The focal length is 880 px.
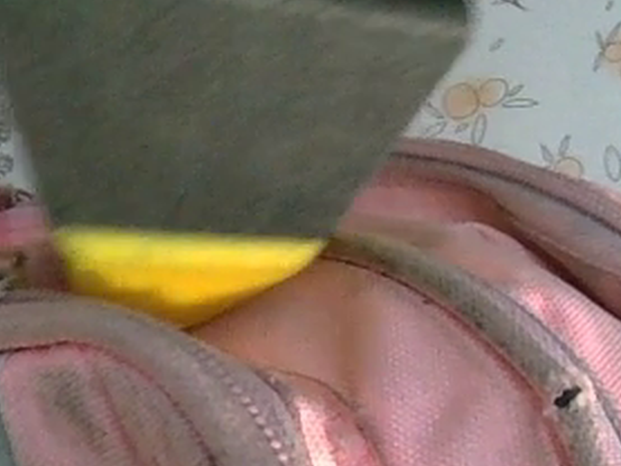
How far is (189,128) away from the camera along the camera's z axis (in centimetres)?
9.9

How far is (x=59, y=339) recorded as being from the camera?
109 millimetres

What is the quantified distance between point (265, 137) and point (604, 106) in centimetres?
18.1

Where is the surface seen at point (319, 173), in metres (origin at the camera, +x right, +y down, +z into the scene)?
(0.001, -0.007, 0.107)

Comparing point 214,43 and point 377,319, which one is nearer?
point 214,43

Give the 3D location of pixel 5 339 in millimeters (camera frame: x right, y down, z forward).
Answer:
(-40, 14, 113)

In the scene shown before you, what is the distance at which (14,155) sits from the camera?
0.344 meters

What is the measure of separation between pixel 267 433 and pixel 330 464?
20 millimetres

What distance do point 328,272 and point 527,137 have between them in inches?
5.94

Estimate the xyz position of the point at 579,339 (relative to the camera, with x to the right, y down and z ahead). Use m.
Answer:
(0.039, 0.016, 0.128)

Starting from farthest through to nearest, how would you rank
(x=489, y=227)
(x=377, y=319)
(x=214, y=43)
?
(x=489, y=227)
(x=377, y=319)
(x=214, y=43)

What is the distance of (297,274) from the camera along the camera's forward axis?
129 millimetres

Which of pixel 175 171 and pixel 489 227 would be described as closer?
pixel 175 171

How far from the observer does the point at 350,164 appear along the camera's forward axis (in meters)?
0.108

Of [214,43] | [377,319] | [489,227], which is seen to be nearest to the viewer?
[214,43]

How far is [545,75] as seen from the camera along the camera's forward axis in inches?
10.63

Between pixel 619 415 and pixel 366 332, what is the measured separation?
0.117ft

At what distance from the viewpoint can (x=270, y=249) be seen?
11.2 cm

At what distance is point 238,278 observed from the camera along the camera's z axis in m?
0.114

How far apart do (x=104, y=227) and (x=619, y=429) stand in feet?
0.233

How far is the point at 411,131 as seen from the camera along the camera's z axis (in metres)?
0.279

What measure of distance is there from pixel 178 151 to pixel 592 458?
0.065m
